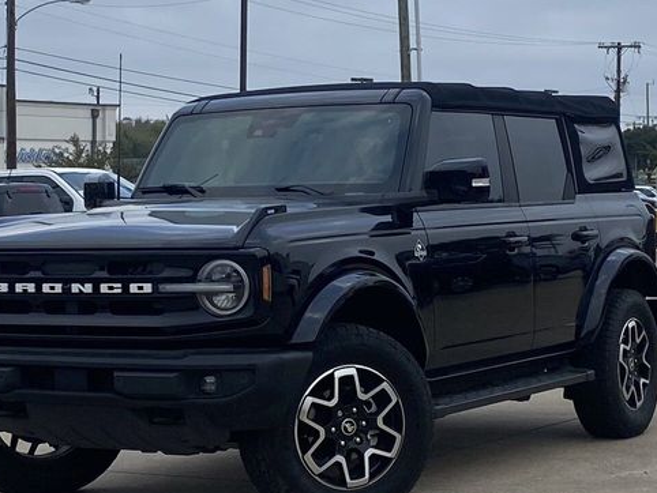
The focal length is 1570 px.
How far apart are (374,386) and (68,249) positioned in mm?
1440

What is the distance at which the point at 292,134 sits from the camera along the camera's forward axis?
26.6ft

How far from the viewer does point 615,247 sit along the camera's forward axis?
911cm

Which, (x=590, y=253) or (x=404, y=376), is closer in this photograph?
(x=404, y=376)

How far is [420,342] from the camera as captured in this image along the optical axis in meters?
7.29

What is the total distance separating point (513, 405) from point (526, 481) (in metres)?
2.91

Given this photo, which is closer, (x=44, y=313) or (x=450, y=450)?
(x=44, y=313)

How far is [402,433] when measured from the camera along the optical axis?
270 inches

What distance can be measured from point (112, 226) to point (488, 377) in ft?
7.44

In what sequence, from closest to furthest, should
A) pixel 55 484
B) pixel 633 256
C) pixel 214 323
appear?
pixel 214 323 < pixel 55 484 < pixel 633 256

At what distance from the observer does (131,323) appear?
640 cm

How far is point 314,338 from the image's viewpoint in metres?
6.44

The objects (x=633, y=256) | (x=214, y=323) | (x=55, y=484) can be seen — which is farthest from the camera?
(x=633, y=256)

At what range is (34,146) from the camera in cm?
7090

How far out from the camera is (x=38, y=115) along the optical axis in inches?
2824

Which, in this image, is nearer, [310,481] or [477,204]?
[310,481]

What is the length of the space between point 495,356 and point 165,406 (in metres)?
2.28

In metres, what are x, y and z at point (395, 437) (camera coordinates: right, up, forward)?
(0.29, -0.83, 6.83)

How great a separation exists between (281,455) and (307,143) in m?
2.15

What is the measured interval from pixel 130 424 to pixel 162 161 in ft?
8.17

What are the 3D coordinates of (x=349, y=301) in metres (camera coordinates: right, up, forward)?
(0.09, -0.24, 6.86)

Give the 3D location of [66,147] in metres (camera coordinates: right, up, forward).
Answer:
(-11.66, 4.39, 69.38)

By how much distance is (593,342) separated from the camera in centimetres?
881
